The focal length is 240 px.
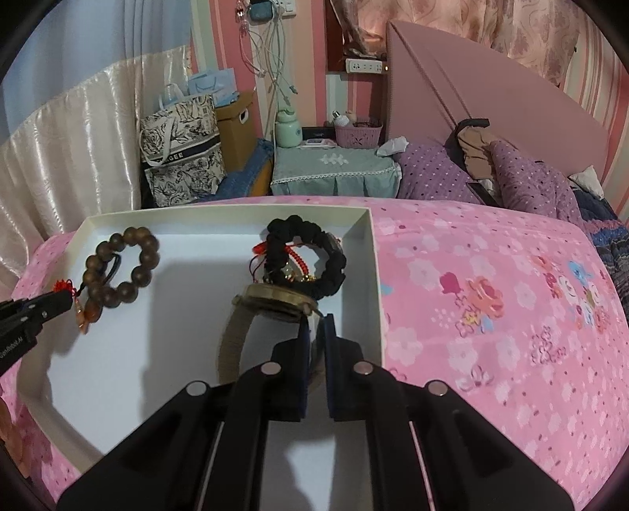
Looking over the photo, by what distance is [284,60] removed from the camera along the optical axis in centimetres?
72.0

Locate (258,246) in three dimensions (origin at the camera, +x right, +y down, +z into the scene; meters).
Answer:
(-0.046, -0.009, 0.193)

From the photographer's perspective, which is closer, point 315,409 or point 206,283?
point 315,409

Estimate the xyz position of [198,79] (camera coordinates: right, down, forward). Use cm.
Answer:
(-46.0, -70.4, 67.6)

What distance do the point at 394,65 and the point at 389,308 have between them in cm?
91.7

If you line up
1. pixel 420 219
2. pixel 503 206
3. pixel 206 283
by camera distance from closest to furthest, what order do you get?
pixel 206 283 → pixel 420 219 → pixel 503 206

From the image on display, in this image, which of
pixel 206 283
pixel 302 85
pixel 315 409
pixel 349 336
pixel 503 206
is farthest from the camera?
pixel 302 85

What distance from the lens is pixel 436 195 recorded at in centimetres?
66.6

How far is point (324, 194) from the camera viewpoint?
834 mm

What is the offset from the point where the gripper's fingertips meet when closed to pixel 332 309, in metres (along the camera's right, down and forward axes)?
(0.011, -0.002, 0.034)

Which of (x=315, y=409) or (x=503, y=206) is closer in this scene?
(x=315, y=409)

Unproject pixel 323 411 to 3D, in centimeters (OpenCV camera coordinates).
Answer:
(0.5, 9.0, 12.2)

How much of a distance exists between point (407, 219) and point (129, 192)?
621mm

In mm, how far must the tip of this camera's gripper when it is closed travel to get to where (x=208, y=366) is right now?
81

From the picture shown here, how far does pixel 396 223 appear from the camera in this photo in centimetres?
20.1

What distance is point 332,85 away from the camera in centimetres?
81.7

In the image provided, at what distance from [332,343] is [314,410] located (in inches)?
2.53

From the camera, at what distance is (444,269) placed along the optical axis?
0.171m

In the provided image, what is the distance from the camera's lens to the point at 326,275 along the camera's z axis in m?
0.163

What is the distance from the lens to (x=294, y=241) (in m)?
0.189

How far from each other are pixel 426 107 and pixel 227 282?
98.0 cm

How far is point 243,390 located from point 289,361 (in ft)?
0.072

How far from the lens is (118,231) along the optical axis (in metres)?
0.207

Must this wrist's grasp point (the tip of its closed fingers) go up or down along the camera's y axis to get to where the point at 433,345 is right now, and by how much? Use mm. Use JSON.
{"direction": "down", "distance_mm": 22}

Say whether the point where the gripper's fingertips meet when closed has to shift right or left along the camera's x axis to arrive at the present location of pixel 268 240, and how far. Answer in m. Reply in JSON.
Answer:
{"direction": "left", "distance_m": 0.034}

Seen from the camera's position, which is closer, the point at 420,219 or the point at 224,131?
the point at 420,219

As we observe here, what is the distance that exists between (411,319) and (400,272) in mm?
38
